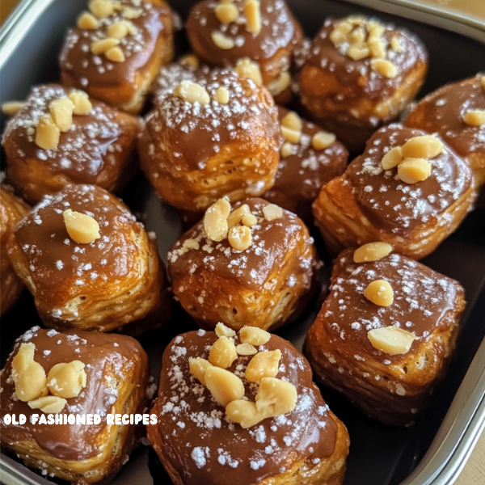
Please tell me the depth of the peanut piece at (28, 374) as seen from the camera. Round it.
approximately 9 in
